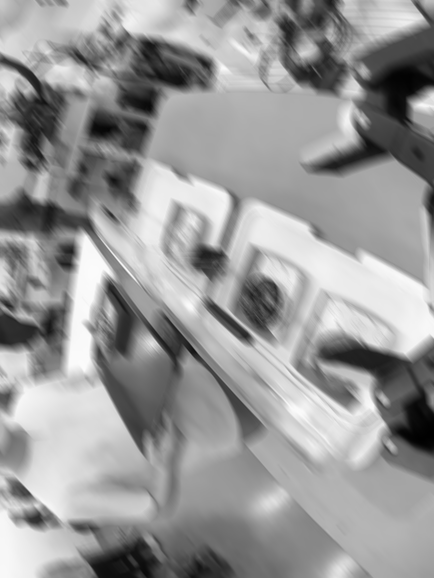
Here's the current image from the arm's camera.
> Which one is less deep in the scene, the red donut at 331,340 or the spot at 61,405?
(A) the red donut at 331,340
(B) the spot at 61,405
(A)
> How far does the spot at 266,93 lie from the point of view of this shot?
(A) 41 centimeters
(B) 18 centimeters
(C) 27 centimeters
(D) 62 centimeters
(D)
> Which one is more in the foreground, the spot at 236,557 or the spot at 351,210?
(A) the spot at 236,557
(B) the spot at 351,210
(B)
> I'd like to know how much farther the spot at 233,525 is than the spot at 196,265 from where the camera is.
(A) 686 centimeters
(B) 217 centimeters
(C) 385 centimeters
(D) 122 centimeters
(D)
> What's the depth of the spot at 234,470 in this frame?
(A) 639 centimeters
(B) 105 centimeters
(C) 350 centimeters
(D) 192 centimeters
(D)
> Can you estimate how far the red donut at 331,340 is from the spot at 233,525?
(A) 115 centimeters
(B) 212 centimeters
(B)
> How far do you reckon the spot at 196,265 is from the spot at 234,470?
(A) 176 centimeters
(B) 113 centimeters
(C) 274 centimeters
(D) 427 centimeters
(A)
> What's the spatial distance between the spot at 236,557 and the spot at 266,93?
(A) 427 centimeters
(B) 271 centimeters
(B)
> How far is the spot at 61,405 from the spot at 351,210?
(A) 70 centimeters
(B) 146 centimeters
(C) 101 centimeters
(A)
